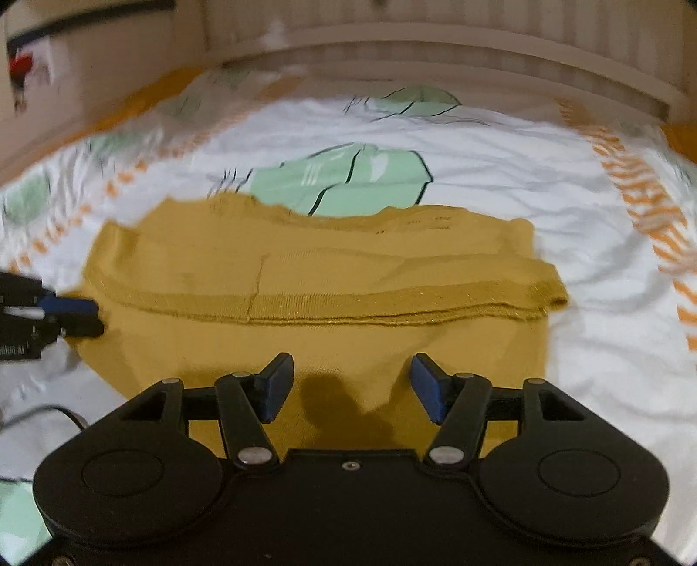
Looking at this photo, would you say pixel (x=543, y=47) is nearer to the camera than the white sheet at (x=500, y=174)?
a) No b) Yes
a) No
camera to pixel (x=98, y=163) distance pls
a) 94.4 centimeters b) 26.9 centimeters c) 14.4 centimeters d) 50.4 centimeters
d) 50.4 centimeters
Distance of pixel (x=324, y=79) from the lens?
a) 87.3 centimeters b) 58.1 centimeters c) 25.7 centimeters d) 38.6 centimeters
a) 87.3 centimeters
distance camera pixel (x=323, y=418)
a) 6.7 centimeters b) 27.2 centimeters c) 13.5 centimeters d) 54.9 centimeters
c) 13.5 centimeters
